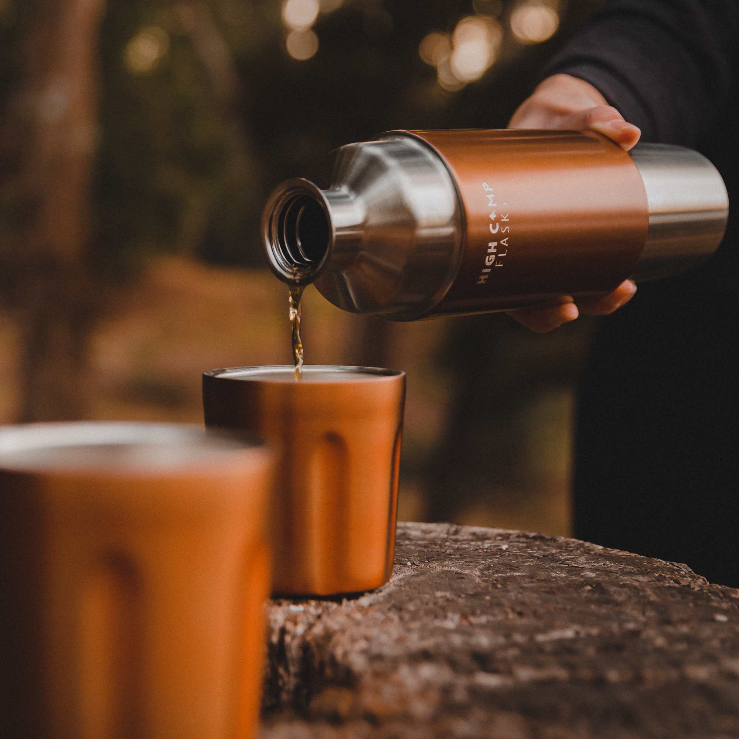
1. What gripper opening do I need for the copper flask at pixel (x=491, y=221)?
[1] 0.019 m
[2] 0.182 m
[3] 0.041 m
[4] 0.086 m
4
